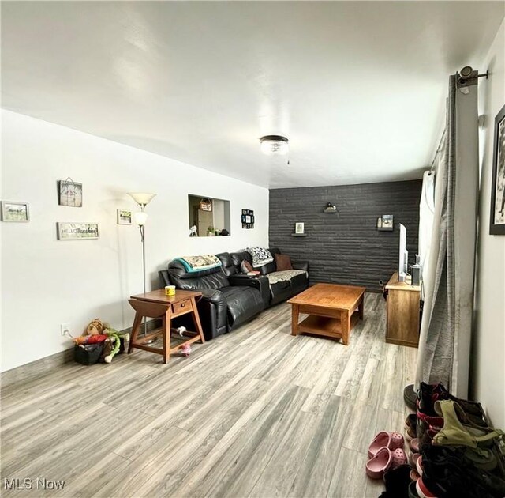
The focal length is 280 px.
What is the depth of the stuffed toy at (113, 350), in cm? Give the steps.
Opposite edges: (113, 332), (109, 363)
Actual size across the line of sight: about 31.6 cm
Apparent size = sqrt((113 - 109)^2 + (363 - 332)^2) = 31 px
Depth = focal length * actual size / apparent size = 280 * 31.6 / 31 = 285.4 cm
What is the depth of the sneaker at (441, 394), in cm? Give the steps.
Opposite edges: (416, 396), (482, 409)
Actual size across the line of sight: about 37.5 cm
Apparent size = sqrt((482 - 416)^2 + (409 - 396)^2) = 67 px
Depth = focal length * actual size / apparent size = 280 * 37.5 / 67 = 156.7 cm
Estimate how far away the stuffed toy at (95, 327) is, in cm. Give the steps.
Opposite edges: (85, 327), (105, 327)
Actual size across the line of sight: about 20.2 cm
Apparent size = 105 - 85 = 20 px
Depth = focal length * actual size / apparent size = 280 * 20.2 / 20 = 282.8 cm
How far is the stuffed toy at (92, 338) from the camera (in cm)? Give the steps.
Opposite edges: (73, 341), (108, 337)
Actual size across the line of sight: about 33.4 cm
Apparent size = sqrt((108 - 73)^2 + (341 - 337)^2) = 35 px
Depth = focal length * actual size / apparent size = 280 * 33.4 / 35 = 267.2 cm
